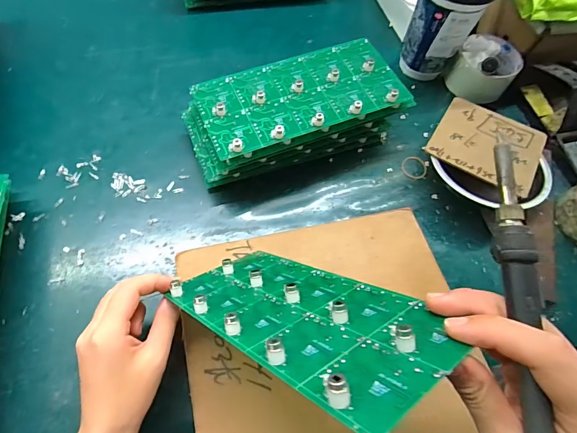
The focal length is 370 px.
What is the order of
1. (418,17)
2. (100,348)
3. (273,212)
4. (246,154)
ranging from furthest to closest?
(418,17) > (273,212) > (246,154) > (100,348)

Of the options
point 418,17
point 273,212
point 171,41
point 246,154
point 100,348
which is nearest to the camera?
point 100,348

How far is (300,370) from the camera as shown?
0.20m

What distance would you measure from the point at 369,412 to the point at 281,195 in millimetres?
302

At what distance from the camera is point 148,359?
0.28 m

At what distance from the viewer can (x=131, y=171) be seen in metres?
0.44

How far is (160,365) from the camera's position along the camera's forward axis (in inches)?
11.33

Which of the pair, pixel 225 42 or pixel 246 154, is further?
pixel 225 42

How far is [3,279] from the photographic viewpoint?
0.37 metres

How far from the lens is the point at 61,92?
0.48m

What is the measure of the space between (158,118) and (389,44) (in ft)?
1.29

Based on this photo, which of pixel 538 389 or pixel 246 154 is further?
pixel 246 154

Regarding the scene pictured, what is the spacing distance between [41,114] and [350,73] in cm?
39.8

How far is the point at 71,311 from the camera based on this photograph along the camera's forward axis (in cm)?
36.0

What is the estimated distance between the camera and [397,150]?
48.2 centimetres

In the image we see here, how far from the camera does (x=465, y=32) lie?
471 mm

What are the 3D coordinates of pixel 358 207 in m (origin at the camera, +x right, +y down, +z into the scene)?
(0.081, -0.011, 0.443)

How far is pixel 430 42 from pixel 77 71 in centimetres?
48.8

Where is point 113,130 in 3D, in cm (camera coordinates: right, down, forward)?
(-22.9, -11.2, 46.6)

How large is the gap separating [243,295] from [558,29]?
51.6 centimetres

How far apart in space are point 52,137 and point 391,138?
0.44 metres

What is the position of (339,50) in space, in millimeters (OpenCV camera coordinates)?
(62, -206, 452)

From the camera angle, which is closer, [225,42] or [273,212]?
[273,212]
